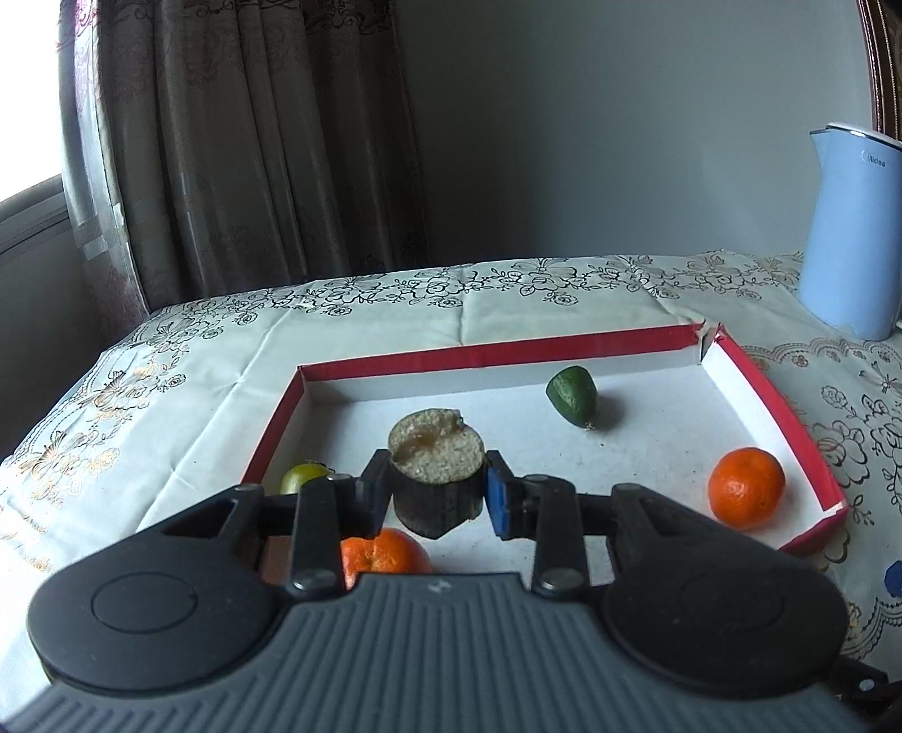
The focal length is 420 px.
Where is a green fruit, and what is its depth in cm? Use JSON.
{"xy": [571, 390], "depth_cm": 24.7}
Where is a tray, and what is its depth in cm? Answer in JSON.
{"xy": [675, 408], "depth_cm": 25.2}
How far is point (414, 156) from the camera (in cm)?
110.9
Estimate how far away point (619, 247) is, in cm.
97.2
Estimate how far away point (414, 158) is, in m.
1.11
